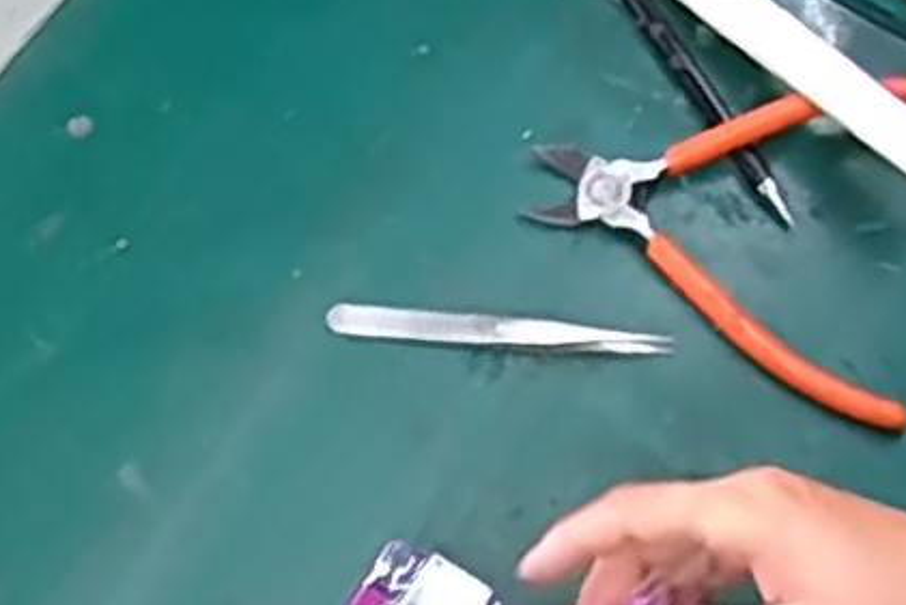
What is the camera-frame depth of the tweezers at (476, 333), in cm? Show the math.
Opposite edges: (325, 320), (670, 346)
Real span across the view ≈ 11.7 cm
Span in the image = √((670 − 325)² + (346 − 320)²) = 346 px
Focal length ≈ 1410 px
Depth = focal length × real span ÷ span in the image = 1410 × 11.7 ÷ 346 = 47.7 cm
